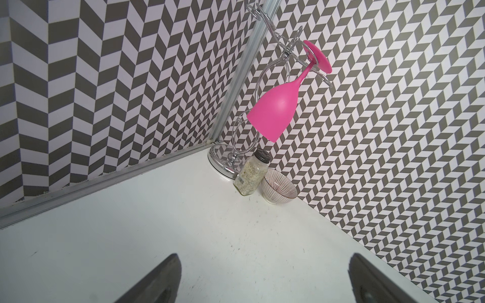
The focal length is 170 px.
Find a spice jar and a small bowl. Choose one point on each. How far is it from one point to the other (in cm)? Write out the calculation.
Spice jar: at (250, 177), depth ~ 41.8 cm
Small bowl: at (273, 195), depth ~ 44.9 cm
Difference in the image plane ~ 7.5 cm
Depth difference = 44.9 - 41.8 = 3.1 cm
Total distance = sqrt(difference in the image plane**2 + depth difference**2) = sqrt(7.5**2 + 3.1**2) = 8.1 cm
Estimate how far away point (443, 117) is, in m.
0.47
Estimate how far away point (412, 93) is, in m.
0.47
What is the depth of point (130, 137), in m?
0.35
